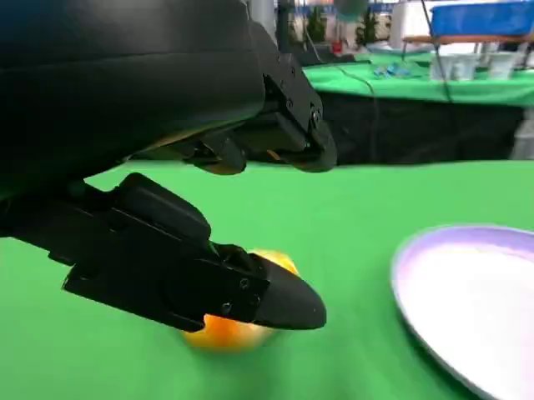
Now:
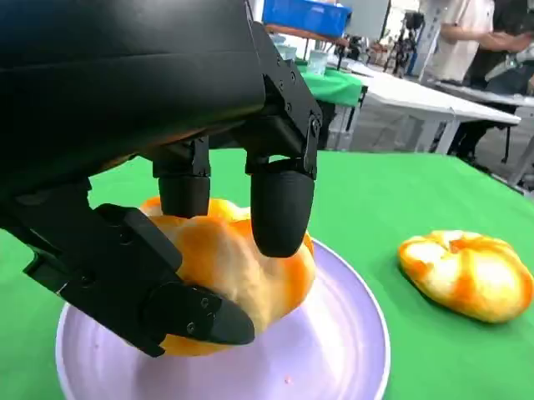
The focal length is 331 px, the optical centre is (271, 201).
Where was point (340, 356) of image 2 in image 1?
out of view
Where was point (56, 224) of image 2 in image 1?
on the gripper
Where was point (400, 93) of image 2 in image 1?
out of view
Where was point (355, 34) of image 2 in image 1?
out of view
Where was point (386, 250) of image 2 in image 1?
out of view
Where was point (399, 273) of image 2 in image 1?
out of view
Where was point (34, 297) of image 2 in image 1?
[346, 290]
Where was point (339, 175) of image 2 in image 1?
out of view
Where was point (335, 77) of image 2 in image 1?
[524, 79]
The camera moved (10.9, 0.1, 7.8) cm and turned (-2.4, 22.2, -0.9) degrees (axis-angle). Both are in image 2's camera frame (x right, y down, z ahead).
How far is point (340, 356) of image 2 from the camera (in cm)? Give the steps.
In image 1: out of view, so can't triangulate
Depth ≈ 20.5 cm
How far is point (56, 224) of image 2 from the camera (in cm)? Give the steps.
In image 1: it moves with the camera, so can't triangulate
Depth ≈ 7.0 cm
